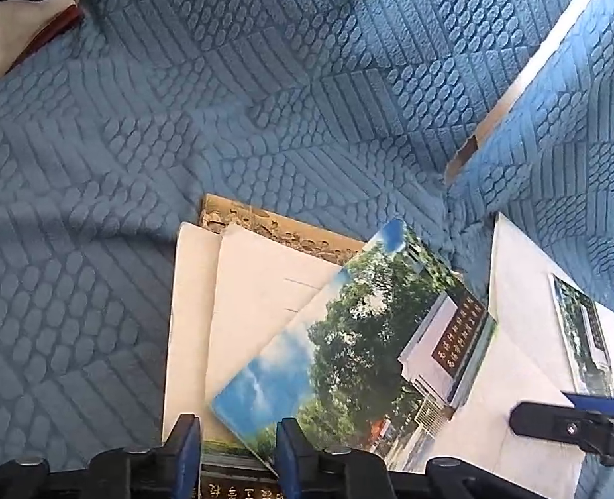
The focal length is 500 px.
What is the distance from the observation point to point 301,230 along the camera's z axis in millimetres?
303

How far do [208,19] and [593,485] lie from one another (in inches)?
18.87

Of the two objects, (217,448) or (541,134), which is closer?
(217,448)

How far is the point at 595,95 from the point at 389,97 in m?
0.181

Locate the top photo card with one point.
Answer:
(365,349)

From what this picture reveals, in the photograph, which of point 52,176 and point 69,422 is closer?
point 69,422

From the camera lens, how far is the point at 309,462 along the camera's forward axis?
101mm

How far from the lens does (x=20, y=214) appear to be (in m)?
0.220

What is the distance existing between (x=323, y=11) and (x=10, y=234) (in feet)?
0.954

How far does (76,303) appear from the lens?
21.0 cm

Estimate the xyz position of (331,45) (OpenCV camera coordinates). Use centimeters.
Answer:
(2.4, -16.9, 38.6)

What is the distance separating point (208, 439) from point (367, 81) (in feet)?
1.090

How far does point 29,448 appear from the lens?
0.163 m

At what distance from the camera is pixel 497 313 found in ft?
1.210

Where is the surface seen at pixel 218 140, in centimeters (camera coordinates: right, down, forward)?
(-5.8, -7.4, 32.5)

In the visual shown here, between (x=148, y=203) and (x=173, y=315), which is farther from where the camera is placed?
(x=148, y=203)

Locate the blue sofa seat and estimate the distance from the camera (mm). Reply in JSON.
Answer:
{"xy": [34, 263], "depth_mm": 210}

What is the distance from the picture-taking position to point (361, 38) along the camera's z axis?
0.382 meters

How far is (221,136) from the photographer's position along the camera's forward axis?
330 millimetres
